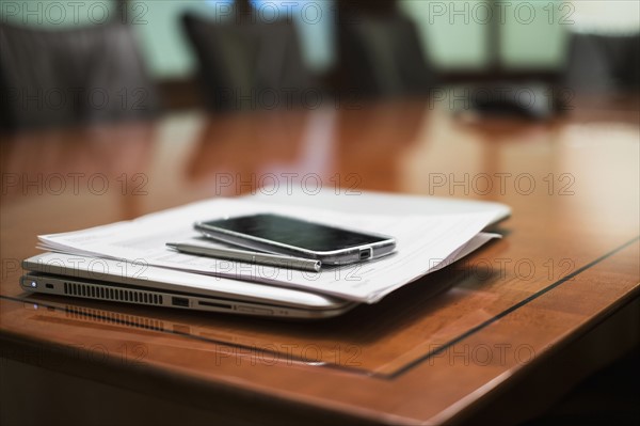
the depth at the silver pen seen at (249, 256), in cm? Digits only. 85.6
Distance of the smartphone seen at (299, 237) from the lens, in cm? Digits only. 88.6
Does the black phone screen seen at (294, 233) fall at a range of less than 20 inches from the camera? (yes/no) No.
